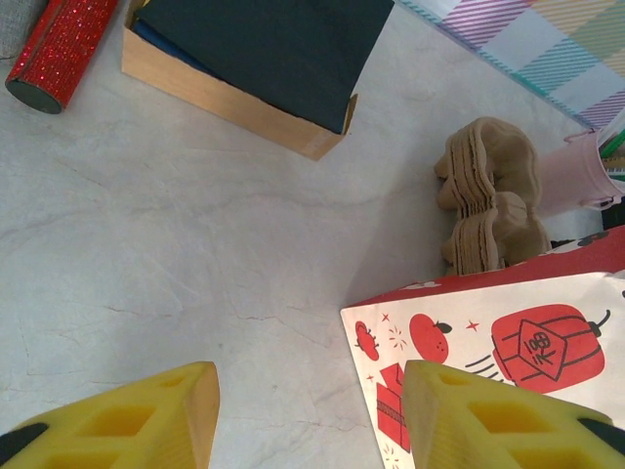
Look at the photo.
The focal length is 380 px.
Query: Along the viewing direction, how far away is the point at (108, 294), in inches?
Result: 11.6 in or so.
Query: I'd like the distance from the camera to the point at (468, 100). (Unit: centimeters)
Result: It's about 56.6 cm away.
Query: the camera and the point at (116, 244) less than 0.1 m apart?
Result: No
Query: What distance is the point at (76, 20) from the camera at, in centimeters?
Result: Looks like 29.9 cm.
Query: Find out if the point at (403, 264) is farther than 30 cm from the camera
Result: Yes
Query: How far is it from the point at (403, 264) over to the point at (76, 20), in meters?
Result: ~0.379 m
